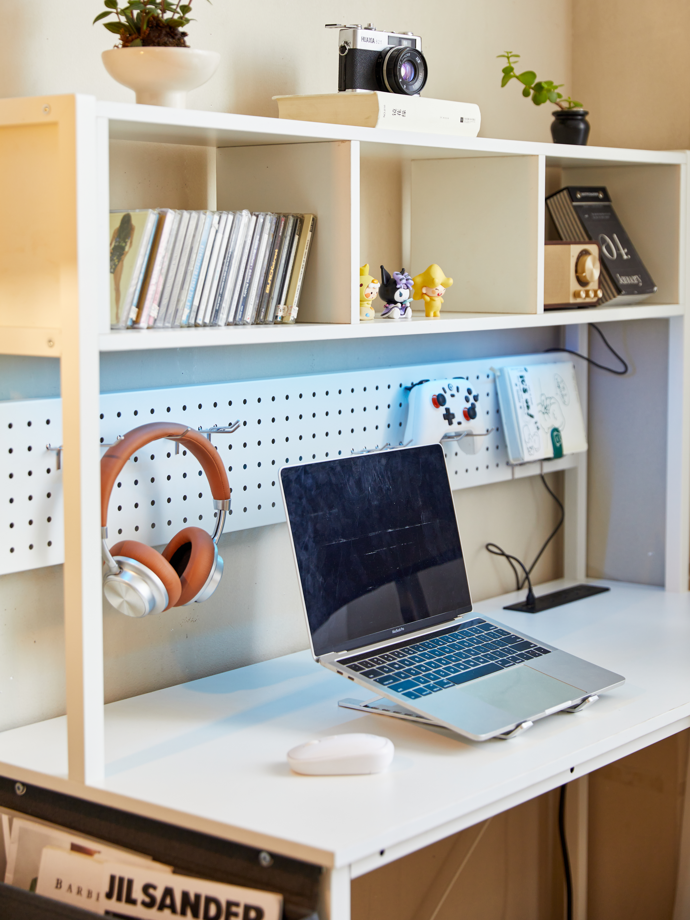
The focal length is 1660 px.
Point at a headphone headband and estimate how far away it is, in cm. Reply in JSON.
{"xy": [156, 434], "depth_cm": 163.4}
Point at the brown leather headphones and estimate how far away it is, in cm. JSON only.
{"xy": [181, 554], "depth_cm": 170.6}
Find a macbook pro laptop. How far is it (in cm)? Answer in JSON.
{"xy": [416, 602], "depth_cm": 179.3}
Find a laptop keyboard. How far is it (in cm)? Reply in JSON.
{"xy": [445, 659], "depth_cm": 172.0}
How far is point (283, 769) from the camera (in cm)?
153.9
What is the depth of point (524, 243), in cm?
193.0
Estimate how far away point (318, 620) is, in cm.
168.3
